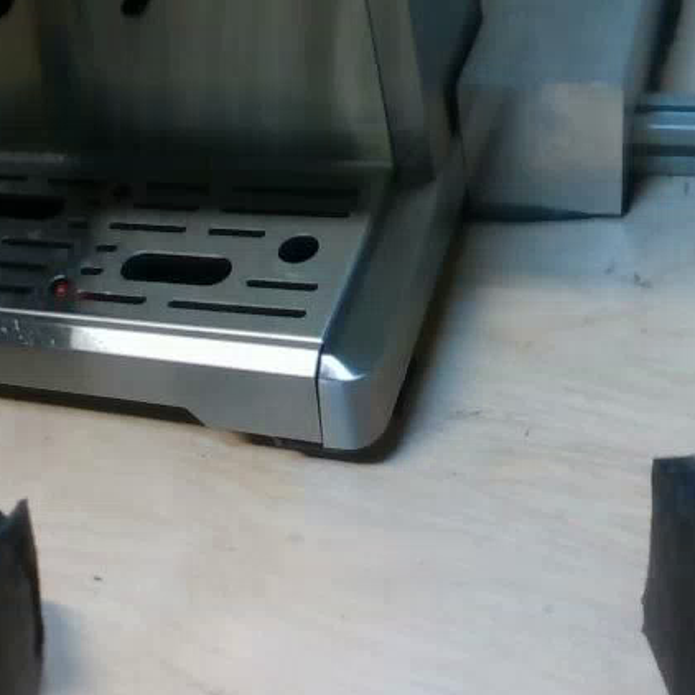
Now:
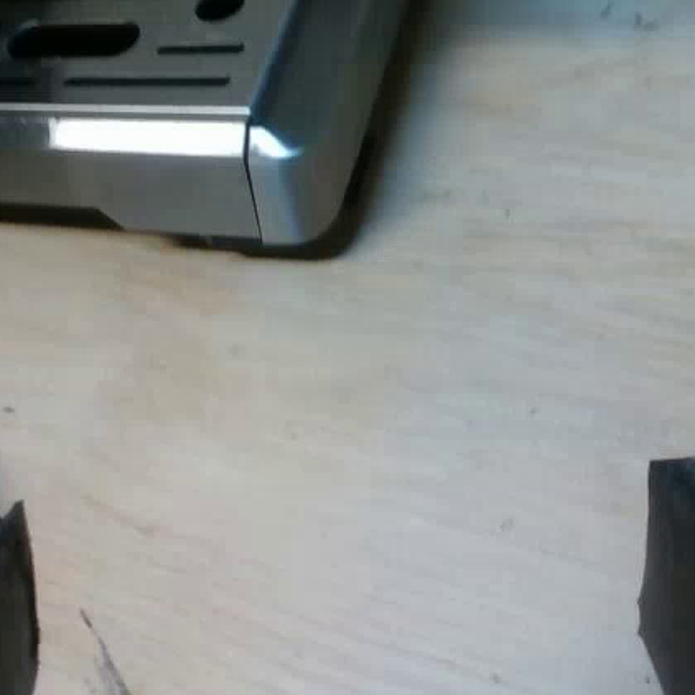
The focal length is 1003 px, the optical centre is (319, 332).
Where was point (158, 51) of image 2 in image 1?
[247, 284]
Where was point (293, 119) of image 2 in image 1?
[357, 349]
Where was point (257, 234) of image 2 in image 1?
[319, 439]
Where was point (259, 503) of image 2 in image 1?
[313, 675]
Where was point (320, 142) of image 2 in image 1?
[378, 369]
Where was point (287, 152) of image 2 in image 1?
[352, 376]
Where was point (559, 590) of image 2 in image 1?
out of view
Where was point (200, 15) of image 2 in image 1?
[282, 257]
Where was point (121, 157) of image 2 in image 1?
[212, 370]
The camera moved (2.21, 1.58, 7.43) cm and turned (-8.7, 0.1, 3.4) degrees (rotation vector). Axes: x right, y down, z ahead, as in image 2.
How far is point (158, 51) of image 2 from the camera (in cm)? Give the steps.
Same point in image 1: (247, 284)
Lens distortion: small
Without the rotation = (247, 284) rotated by (8.7, -0.1, -3.4) degrees = (237, 134)
Disparity in y = 134 − 51 = 83 px
Pixels from centre = 134 − 332 = -198 px
Depth = (focal length × move down − pixels from centre × move ahead) / disparity = (1003 × 1.58 − (-198) × 7.43) / 83 = (1584.74 − (-1471.14)) / 83 = 3055.88 / 83 = 36.8 cm
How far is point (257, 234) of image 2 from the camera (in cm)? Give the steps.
Same point in image 1: (319, 439)
Lens distortion: small
Without the rotation = (319, 439) rotated by (8.7, -0.1, -3.4) degrees = (319, 286)
Disparity in x = 319 − 257 = 62 px
Pixels from centre = 319 − 319 = 0 px
Depth = (focal length × move right − pixels from centre × move ahead) / disparity = (1003 × 2.21 − 0 × 7.43) / 62 = (2216.63 − 0) / 62 = 2216.63 / 62 = 35.8 cm
